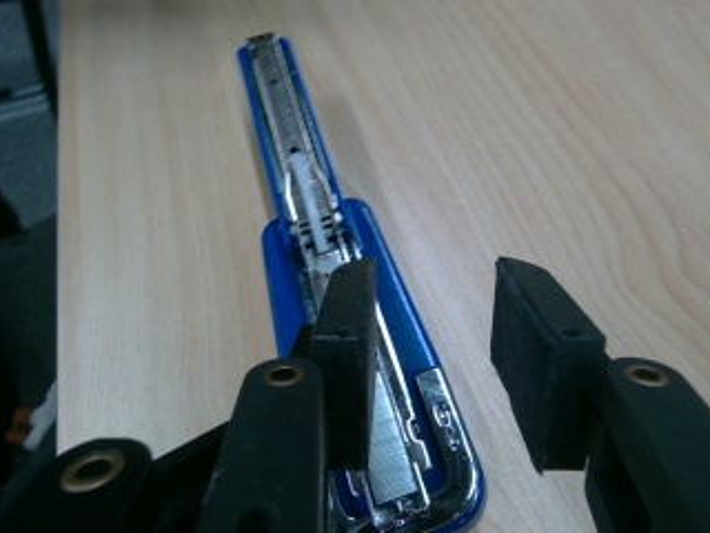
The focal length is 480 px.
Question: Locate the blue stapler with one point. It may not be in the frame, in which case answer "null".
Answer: 396,312

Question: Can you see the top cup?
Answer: No.

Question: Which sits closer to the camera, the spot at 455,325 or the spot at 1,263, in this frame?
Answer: The spot at 455,325.

